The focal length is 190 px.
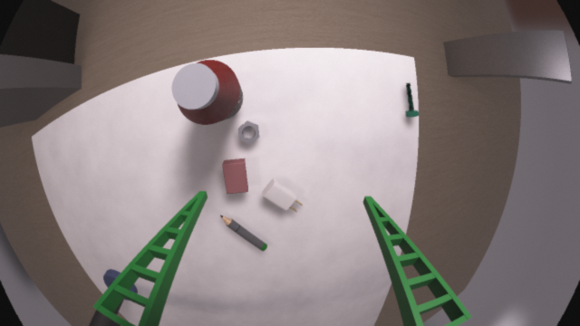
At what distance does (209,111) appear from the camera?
0.13 metres

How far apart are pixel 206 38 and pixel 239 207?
82.7cm

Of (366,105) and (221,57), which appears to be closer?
(221,57)

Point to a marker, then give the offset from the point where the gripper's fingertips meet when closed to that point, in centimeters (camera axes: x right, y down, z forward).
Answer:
[245,233], offset (-6.4, 8.3, 15.4)

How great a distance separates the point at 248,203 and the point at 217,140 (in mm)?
100

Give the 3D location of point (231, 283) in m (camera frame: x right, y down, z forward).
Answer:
(-0.112, 0.231, 0.311)

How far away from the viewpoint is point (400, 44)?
0.89 m

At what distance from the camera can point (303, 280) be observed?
0.34m

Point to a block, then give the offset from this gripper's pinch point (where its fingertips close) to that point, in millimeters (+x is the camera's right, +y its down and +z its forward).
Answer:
(235,176), offset (-66, -6, 118)

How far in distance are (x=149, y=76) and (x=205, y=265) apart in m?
0.32

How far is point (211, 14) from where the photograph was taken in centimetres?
67.1

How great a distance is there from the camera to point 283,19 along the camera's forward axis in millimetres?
747

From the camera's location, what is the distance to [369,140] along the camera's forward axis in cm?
28.8

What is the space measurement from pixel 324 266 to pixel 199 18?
1.06 m

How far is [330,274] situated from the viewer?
353 millimetres

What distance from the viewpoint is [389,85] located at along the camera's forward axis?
0.887 ft

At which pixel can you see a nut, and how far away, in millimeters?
(248, 139), 241 millimeters

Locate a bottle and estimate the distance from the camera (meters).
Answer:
(203, 88), 0.107 meters

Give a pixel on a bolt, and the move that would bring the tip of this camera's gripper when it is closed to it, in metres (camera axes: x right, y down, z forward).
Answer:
[410, 105], offset (0.205, -0.118, 0.154)

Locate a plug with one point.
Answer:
(280, 195)

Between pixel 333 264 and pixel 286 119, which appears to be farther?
pixel 333 264

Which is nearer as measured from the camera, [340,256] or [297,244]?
[297,244]

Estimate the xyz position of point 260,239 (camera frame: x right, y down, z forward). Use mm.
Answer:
(-47, 123, 295)
